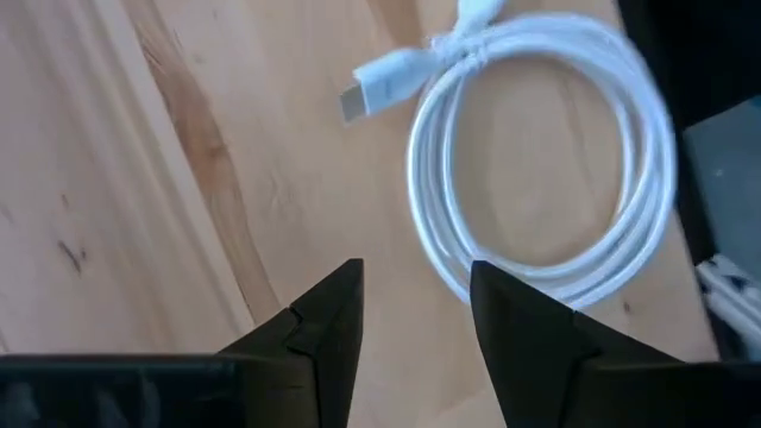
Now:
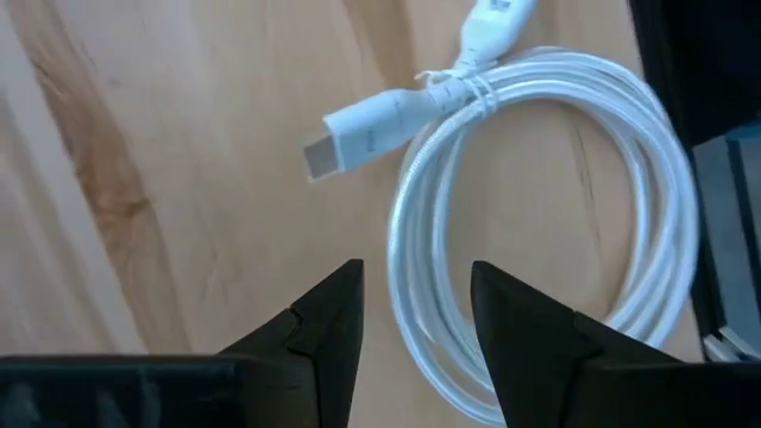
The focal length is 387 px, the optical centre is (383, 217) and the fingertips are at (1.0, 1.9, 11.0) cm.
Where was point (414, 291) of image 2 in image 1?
[432, 219]
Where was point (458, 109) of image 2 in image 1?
[456, 63]
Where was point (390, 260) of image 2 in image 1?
[411, 193]
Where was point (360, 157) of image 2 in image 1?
[381, 103]
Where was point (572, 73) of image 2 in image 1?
[554, 31]
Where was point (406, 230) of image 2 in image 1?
[420, 166]
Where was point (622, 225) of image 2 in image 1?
[612, 159]
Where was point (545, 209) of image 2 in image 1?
[538, 147]
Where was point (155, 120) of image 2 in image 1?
[227, 82]
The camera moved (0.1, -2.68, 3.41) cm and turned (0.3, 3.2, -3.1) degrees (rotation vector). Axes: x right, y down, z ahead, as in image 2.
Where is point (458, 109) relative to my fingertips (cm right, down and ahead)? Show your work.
Match in image 1: (456, 63)
Lens distortion: small
With the camera's turn undone = (456, 63) rotated by (-0.3, -3.2, 3.1) degrees = (442, 70)
Disparity in y = 70 − 109 = -39 px
Pixels from centre = 70 − 217 = -147 px
Depth = (focal length × move down − pixels from centre × move ahead) ÷ disparity = (387 × (-2.68) − (-147) × 3.41) ÷ (-39) = (-1037.16 − (-501.27)) ÷ (-39) = -535.89 ÷ (-39) = 13.7 cm
Right of the camera = (x − centre x) × depth ÷ focal length = (458 − 383) × 13.7 ÷ 387 = 2.7 cm
Down from the camera = (y − centre y) × depth ÷ focal length = (109 − 217) × 13.7 ÷ 387 = -3.8 cm
Offset = (right, down, depth) − fingertips = (2.7, -3.8, 13.7) − (1.0, 1.9, 11.0) = (1.7, -5.7, 2.7) cm
Would the fingertips close on that exact spot? no
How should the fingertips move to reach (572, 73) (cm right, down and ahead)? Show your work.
Match in image 1: (554, 31)
Lens distortion: small
With the camera's turn undone = (554, 31) rotated by (-0.3, -3.2, 3.1) degrees = (538, 46)
Disparity in x = 538 − 572 = -34 px
Pixels from centre = 538 − 383 = 155 px
Depth = (focal length × move right − pixels from centre × move ahead) ÷ disparity = (387 × 0.1 − 155 × 3.41) ÷ (-34) = (38.7 − 528.55) ÷ (-34) = -489.85 ÷ (-34) = 14.4 cm
Right of the camera = (x − centre x) × depth ÷ focal length = (572 − 383) × 14.4 ÷ 387 = 7.0 cm
Down from the camera = (y − centre y) × depth ÷ focal length = (73 − 217) × 14.4 ÷ 387 = -5.4 cm
Offset = (right, down, depth) − fingertips = (7.0, -5.4, 14.4) − (1.0, 1.9, 11.0) = (6.0, -7.3, 3.4) cm
Would the fingertips close on that exact spot? no
